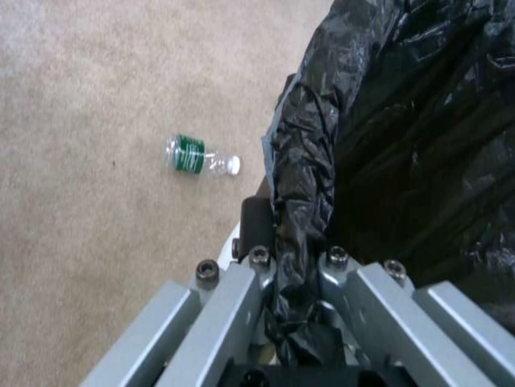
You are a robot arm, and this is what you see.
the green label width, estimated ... 5 centimeters
